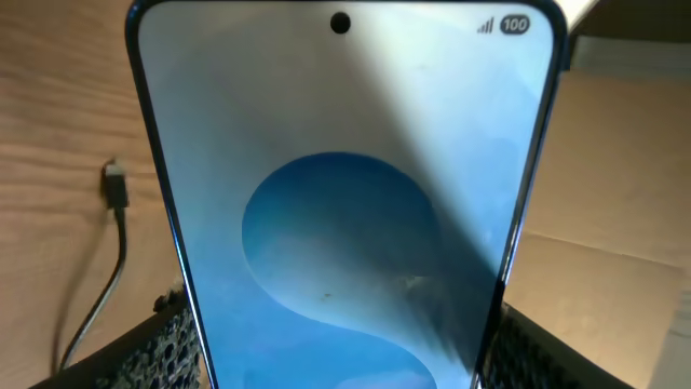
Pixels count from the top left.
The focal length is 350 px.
To point the jaws dead-on at the phone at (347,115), how much should they move horizontally and vertically in the gripper's frame? Answer: 0.1 centimetres to the right and 5.6 centimetres up.
